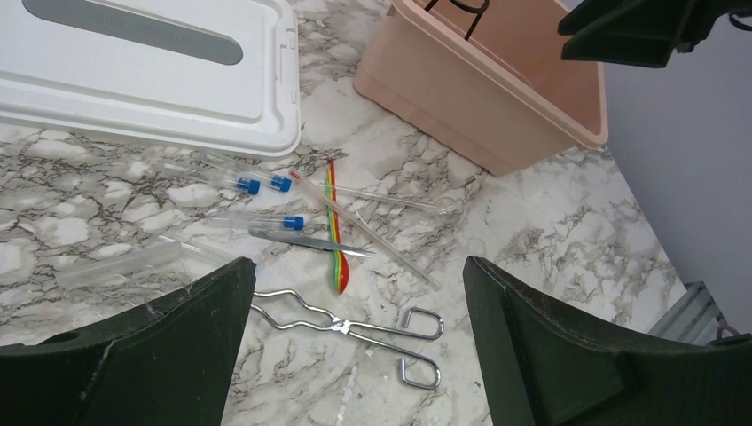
Let me know the depth of the white lid. No need to be exact. Reply in plain English. The depth is 12 inches.
Let me know the depth of the pink bin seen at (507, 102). No need to be exact. Reply in plain English. The depth is 16 inches.
Relative to the gripper, is the pink bin on the left? No.
Sideways adjustment for the white lid? No need to be exact. Reply in plain English. Close to 9 inches to the left.
